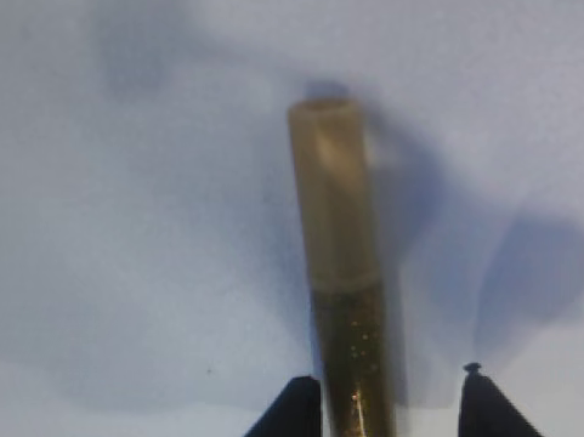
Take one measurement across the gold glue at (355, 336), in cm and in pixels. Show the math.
Actual size ≈ 1.3 cm
Edges: (319, 341), (385, 333)
Size in pixels = √((385 - 319)² + (341 - 333)²) = 66 px
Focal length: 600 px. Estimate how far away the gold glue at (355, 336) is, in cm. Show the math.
Distance from the camera = focal length · actual size / size in pixels = 600 · 1.3 / 66 = 11.8 cm
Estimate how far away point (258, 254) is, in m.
0.115
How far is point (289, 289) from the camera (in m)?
0.119
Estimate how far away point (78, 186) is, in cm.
10.8
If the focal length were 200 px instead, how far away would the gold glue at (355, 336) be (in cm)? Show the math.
Distance from the camera = focal length · actual size / size in pixels = 200 · 1.3 / 66 = 3.9 cm
